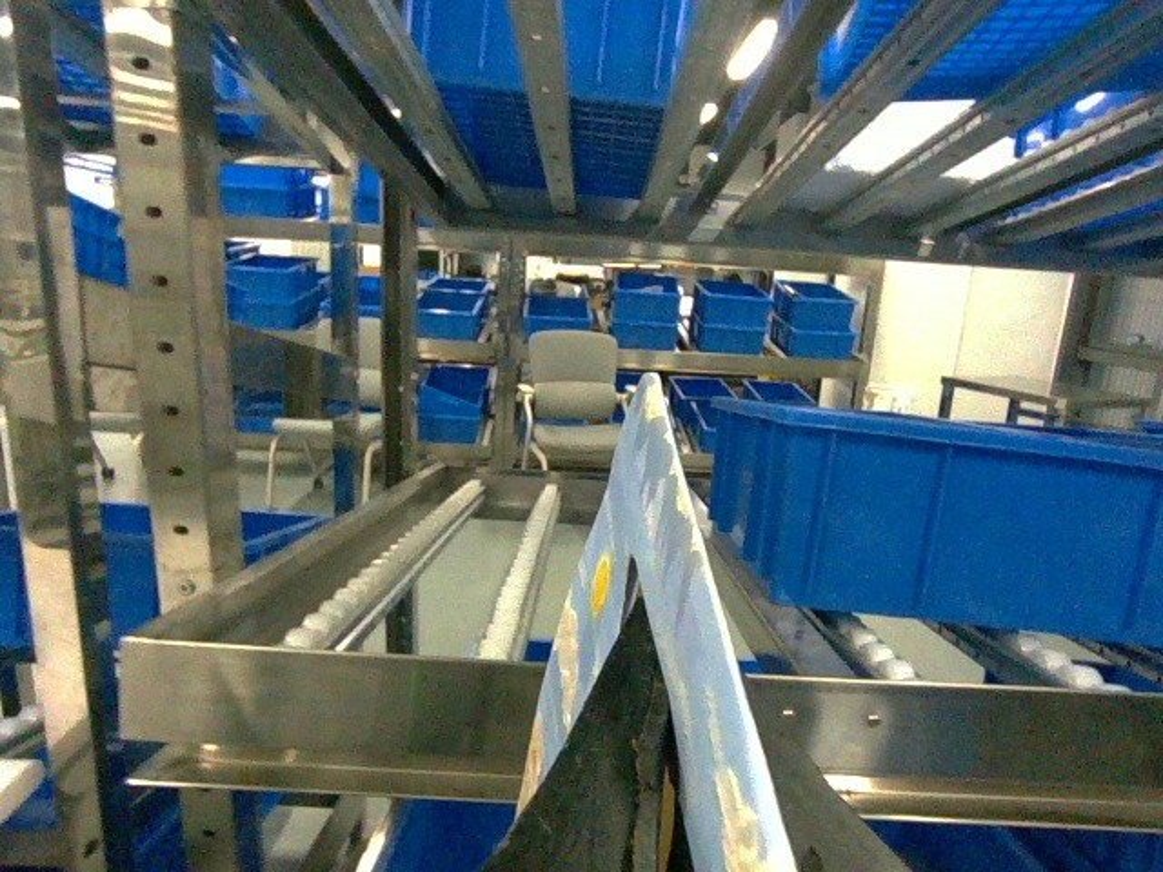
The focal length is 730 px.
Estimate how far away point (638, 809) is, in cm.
6.4
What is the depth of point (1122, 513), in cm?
62.5
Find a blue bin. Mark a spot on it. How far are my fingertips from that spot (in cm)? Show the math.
Where the fingertips would meet: pixel (659, 612), depth ≈ 10.1 cm
Blue bin: pixel (902, 516), depth ≈ 62.8 cm
Ahead = object depth - fingertip depth = 62.8 - 10.1 = 52.7 cm
Right of the fingertips ≈ 25.7 cm
Down from the fingertips ≈ 3.7 cm
Total distance = sqrt(ahead^2 + right^2 + down^2) = sqrt(52.7^2 + 25.7^2 + 3.7^2) = 58.7 cm
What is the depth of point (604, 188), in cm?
117.1
